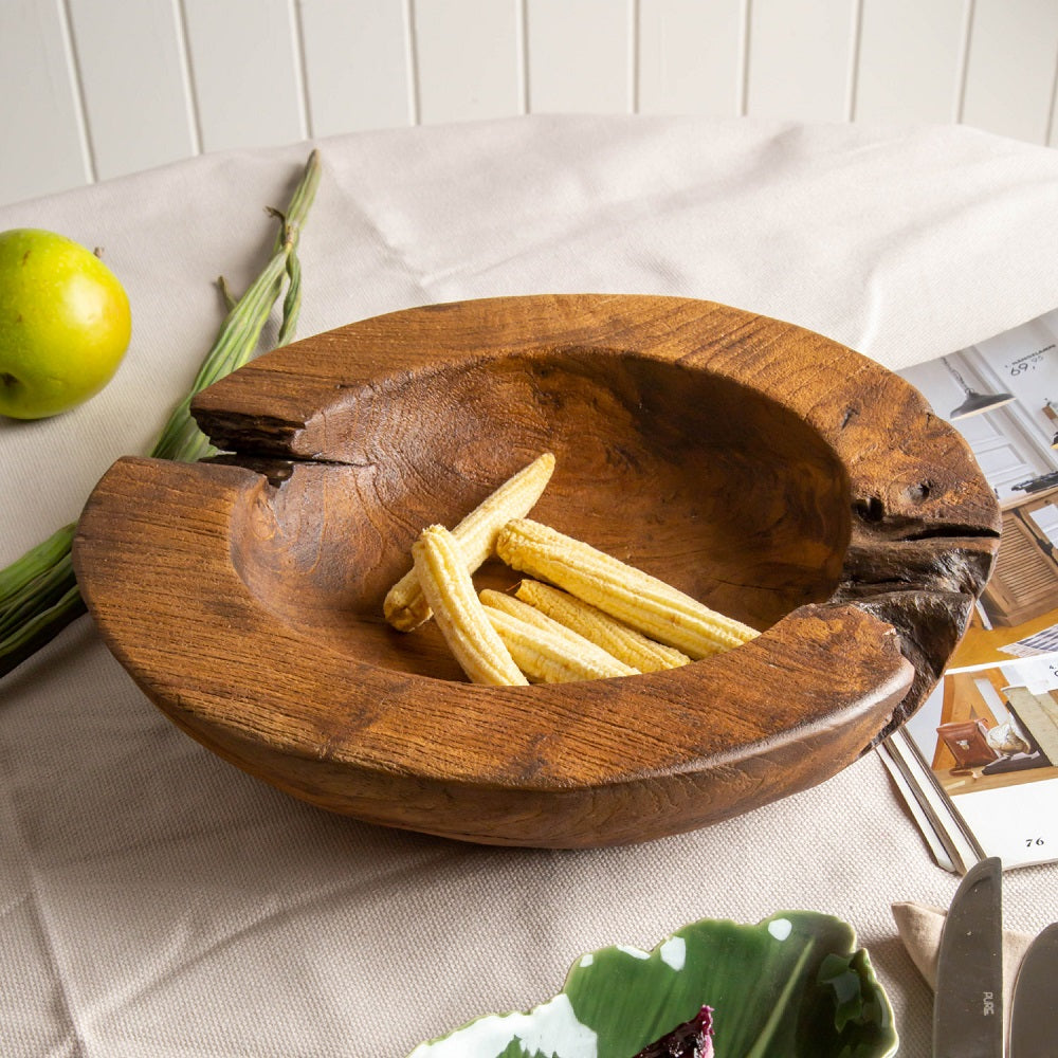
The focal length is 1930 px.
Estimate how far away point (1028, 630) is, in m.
0.81
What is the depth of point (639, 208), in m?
1.13
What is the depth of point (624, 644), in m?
0.75
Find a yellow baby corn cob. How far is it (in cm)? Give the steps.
Location: (619, 588)
Opposite edges: (500, 531), (735, 645)
Size in the image = √((735 − 500)² + (645 − 531)²) = 261 px
Real size ≈ 10.4 cm
Distance = focal length × real size / size in the image = 1930 × 10.4 / 261 = 76.9 cm
